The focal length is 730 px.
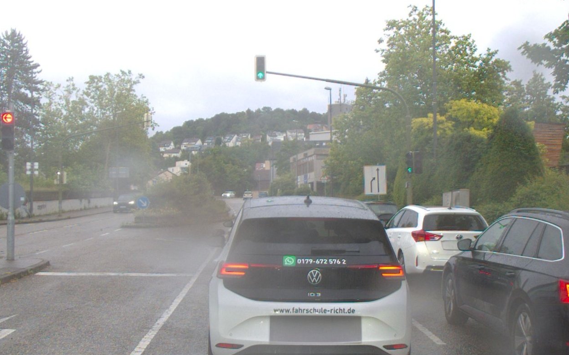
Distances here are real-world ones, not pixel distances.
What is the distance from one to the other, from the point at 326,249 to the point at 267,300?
0.61 m

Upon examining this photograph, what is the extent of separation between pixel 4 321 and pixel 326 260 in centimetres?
514

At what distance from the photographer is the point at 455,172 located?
2944cm

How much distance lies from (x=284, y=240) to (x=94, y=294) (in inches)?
272

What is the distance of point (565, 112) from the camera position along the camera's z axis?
77624 mm

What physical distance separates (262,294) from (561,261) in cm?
243

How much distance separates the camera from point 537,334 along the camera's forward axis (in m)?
6.64

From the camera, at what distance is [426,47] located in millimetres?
53884

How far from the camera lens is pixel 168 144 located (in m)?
35.7

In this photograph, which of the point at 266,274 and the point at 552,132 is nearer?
the point at 266,274

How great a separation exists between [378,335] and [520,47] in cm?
1126

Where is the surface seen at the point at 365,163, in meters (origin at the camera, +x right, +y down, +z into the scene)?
(5.50, -0.90, 49.68)

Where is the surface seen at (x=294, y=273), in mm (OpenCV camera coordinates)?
(82, 734, 5838)

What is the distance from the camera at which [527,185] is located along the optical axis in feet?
72.4

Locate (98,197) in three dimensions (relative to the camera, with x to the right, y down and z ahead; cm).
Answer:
(-1820, 188, 7160)

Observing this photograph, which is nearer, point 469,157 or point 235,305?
point 235,305

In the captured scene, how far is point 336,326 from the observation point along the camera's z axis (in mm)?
5769

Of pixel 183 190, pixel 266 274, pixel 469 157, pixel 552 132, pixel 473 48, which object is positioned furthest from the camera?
pixel 552 132

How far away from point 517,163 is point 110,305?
18565 millimetres

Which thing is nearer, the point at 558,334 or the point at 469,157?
the point at 558,334

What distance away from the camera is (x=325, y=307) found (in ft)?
18.9

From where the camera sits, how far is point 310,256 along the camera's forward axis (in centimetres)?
585

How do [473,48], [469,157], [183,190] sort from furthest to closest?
1. [473,48]
2. [183,190]
3. [469,157]
